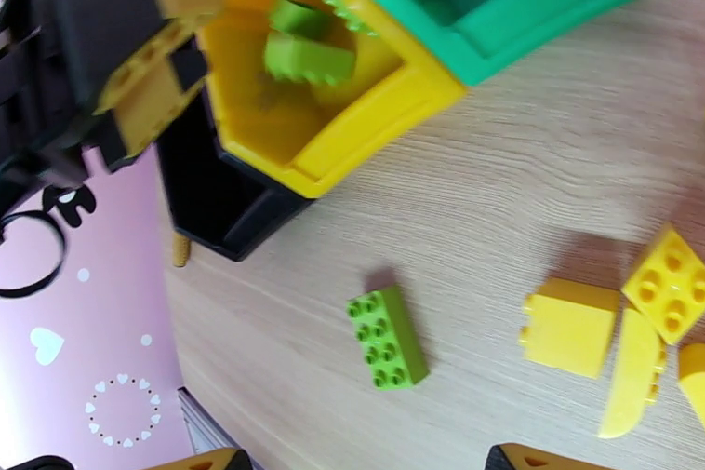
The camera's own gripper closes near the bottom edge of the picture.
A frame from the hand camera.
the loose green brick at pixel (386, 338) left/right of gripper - right
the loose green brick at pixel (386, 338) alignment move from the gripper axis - right by 1.1cm, down by 5.8cm
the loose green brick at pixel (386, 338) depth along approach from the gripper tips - 13.6cm
